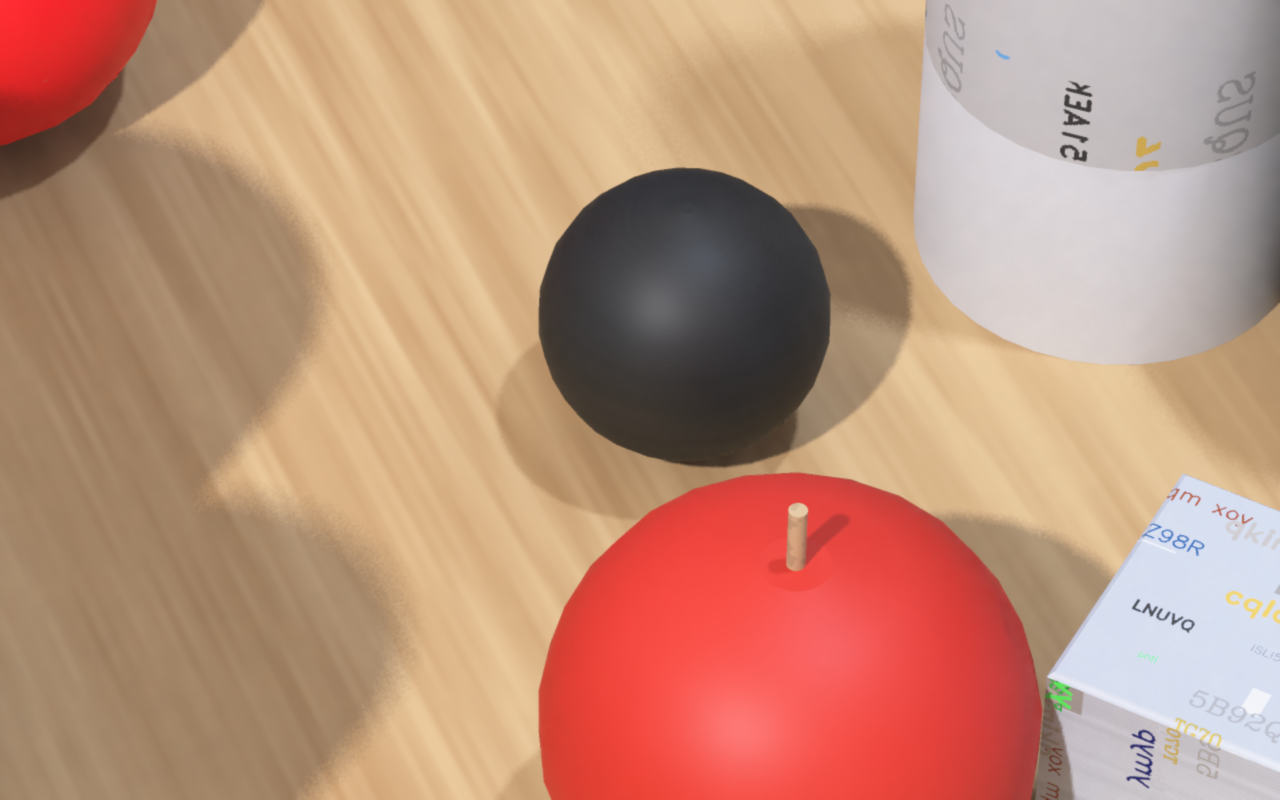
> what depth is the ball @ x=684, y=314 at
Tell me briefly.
The range from the camera to the ball @ x=684, y=314 is 0.773 m.
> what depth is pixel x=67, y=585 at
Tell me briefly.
The range from the camera to pixel x=67, y=585 is 0.785 m.
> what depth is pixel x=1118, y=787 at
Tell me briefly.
The range from the camera to pixel x=1118, y=787 is 0.729 m.
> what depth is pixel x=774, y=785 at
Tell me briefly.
The range from the camera to pixel x=774, y=785 is 0.694 m.
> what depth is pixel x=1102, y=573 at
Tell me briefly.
The range from the camera to pixel x=1102, y=573 is 0.788 m.
